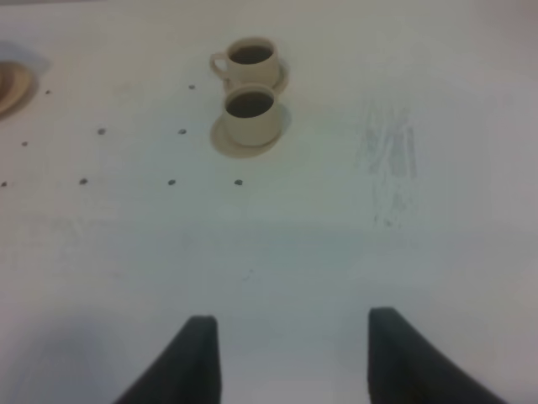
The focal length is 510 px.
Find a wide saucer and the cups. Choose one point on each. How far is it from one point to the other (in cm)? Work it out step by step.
Wide saucer: at (13, 84), depth ≈ 59.8 cm
Cups: at (250, 57), depth ≈ 55.0 cm
Offset in the image plane ≈ 27.7 cm
Depth offset = 59.8 − 55.0 = 4.8 cm
Straight-line distance = √(offset in the image plane² + depth offset²) = √(27.7² + 4.8²) = 28.1 cm
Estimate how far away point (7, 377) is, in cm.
36.7
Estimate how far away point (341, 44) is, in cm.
59.4
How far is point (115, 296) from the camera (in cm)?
40.4
